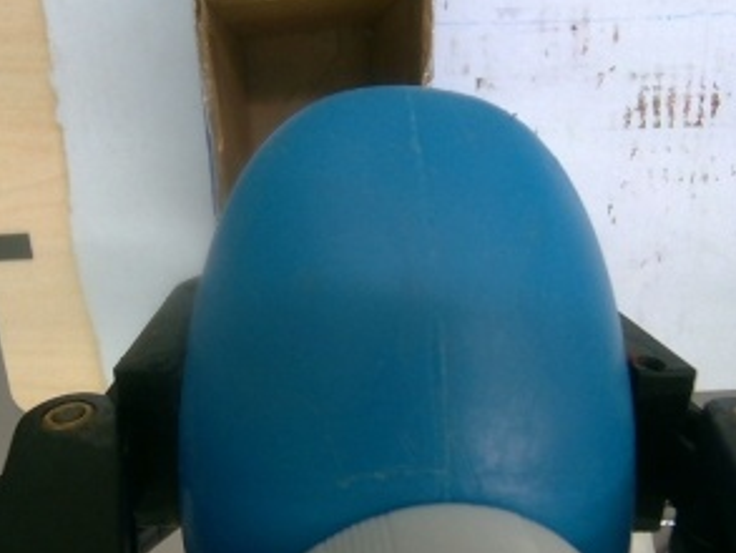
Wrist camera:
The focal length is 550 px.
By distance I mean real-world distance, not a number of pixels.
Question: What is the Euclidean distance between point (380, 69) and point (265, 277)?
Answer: 31.9 cm.

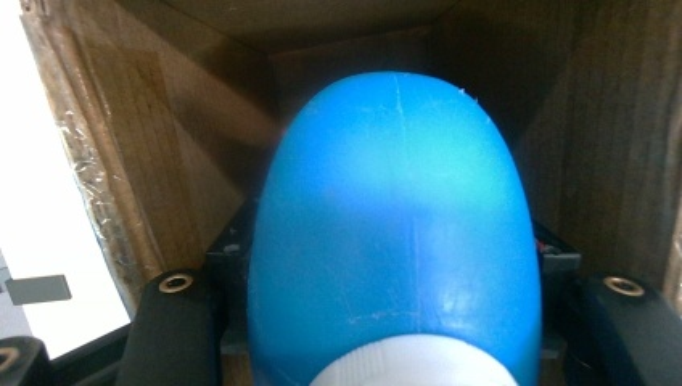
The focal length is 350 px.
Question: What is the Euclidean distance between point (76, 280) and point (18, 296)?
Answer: 5.0 cm.

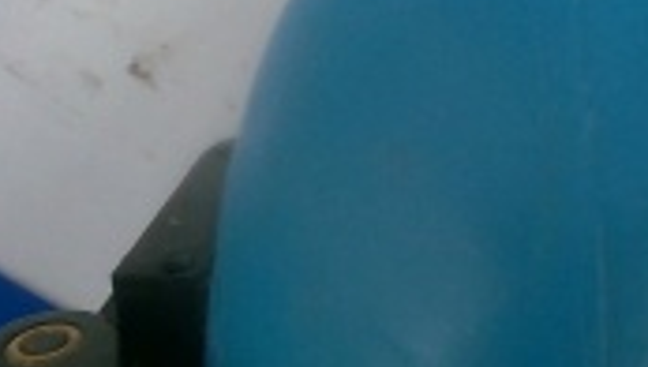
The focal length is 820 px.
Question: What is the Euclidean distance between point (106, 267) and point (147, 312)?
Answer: 17.1 cm.

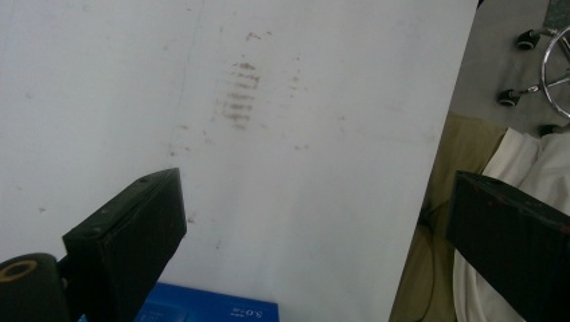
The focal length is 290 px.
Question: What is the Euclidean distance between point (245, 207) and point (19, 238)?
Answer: 23.9 cm.

